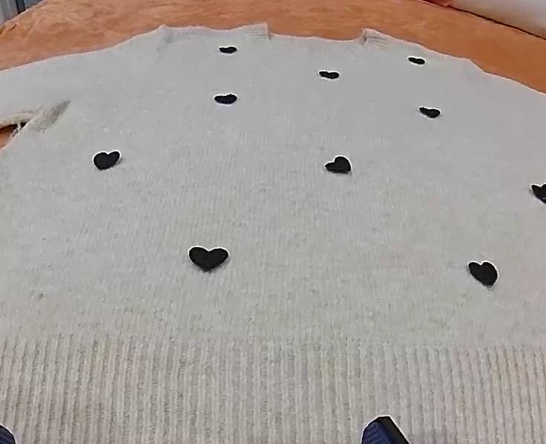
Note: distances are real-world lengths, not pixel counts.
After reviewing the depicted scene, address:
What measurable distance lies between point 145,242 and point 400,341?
5.82 inches

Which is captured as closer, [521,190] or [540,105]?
[521,190]

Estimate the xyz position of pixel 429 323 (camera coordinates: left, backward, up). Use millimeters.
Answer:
(-81, -220, -48)

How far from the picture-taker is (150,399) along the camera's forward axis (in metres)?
0.177

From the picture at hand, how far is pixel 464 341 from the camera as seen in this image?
0.213m

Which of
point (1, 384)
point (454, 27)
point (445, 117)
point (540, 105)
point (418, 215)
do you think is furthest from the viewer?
point (454, 27)

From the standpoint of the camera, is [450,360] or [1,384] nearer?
[1,384]

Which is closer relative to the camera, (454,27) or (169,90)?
(169,90)

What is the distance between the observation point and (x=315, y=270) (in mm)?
243

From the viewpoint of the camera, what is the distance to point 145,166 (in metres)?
0.306

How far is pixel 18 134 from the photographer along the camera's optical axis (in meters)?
0.325

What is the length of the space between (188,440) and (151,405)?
22mm

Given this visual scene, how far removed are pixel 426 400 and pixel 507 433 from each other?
0.149ft

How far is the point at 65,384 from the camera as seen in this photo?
7.00 inches

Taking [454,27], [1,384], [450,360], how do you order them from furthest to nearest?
[454,27], [450,360], [1,384]

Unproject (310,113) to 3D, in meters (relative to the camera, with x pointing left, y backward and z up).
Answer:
(-0.034, -0.385, 0.093)

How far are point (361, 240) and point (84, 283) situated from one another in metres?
0.157

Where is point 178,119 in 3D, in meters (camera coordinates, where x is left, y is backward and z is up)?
(0.074, -0.360, 0.084)

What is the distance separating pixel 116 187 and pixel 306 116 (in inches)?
6.84

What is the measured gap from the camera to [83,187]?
0.285m

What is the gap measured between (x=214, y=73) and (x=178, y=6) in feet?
1.158

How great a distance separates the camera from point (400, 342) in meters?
0.210

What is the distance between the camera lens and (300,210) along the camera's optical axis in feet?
0.921
